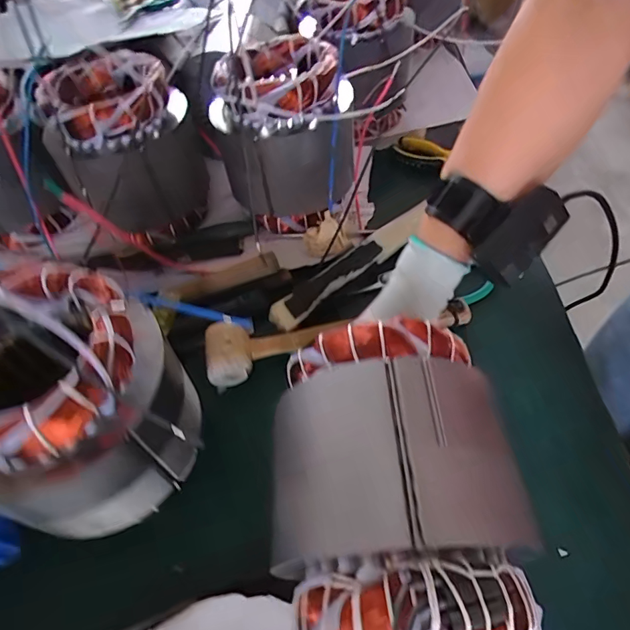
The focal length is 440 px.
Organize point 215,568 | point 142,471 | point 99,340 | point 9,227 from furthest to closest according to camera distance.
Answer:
point 9,227, point 215,568, point 142,471, point 99,340

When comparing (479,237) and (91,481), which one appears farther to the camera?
(479,237)

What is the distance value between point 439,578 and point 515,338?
325 mm

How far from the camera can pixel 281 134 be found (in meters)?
0.445

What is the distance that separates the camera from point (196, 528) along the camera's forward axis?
14.79 inches

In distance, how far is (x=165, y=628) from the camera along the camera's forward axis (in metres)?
0.302

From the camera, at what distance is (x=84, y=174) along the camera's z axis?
44.2 centimetres

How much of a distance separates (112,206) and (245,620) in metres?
0.426

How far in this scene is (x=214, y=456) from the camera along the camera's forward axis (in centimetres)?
39.9

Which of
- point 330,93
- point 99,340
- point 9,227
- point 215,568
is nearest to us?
point 99,340

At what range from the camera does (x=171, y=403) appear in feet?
1.042

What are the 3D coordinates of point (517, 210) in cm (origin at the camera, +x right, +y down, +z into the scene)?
(14.1, -7.3, 30.5)

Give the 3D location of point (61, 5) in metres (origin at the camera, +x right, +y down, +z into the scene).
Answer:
(-0.404, -0.494, 0.697)

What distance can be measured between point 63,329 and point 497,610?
0.826 feet

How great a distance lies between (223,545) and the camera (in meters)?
0.372

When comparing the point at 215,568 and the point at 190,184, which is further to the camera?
the point at 190,184

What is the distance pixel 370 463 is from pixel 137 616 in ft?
0.722

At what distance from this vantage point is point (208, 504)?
38.1 cm

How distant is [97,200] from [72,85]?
0.133 m

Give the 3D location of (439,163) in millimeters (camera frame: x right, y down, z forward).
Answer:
(174, -212, 611)

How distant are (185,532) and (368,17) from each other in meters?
0.620

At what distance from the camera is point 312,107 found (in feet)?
1.457

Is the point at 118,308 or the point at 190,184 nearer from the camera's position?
the point at 118,308
